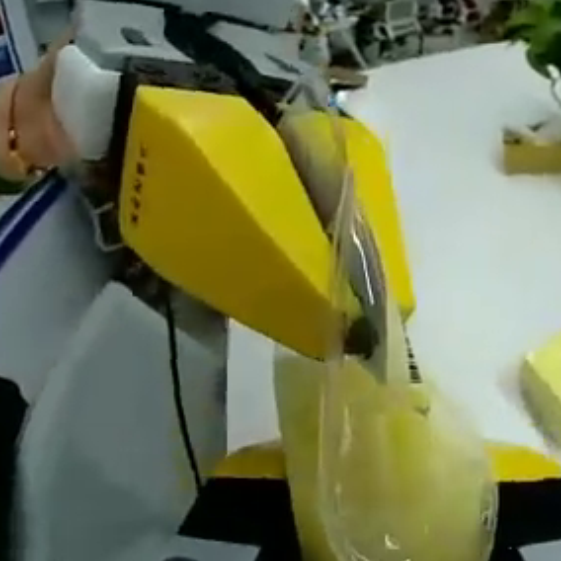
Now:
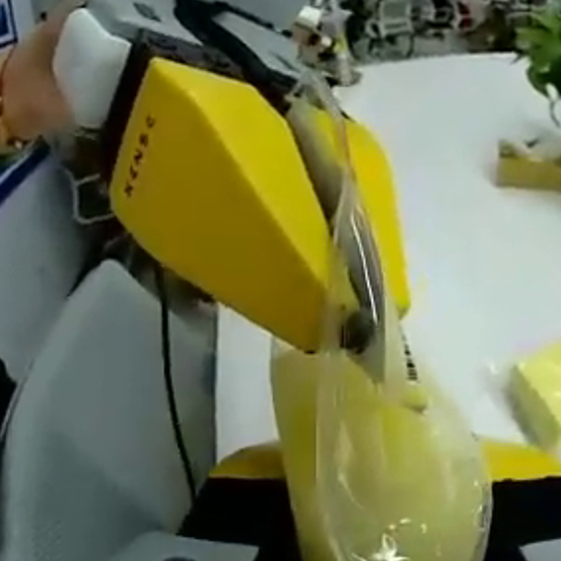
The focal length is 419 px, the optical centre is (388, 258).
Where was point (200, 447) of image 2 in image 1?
[212, 458]
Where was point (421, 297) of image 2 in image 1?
[429, 293]
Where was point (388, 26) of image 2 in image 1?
[395, 28]
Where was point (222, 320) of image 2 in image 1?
[231, 333]
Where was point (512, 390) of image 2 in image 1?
[523, 383]
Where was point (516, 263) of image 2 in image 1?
[525, 251]
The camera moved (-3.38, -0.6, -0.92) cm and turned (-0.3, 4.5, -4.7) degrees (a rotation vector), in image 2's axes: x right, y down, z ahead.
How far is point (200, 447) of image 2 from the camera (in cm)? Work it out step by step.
In image 1: (212, 458)
Lens distortion: too large to triangulate
Estimated depth ≈ 34.8 cm
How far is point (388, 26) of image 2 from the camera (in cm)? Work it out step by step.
In image 1: (395, 28)
Lens distortion: too large to triangulate
Estimated depth ≈ 520.4 cm
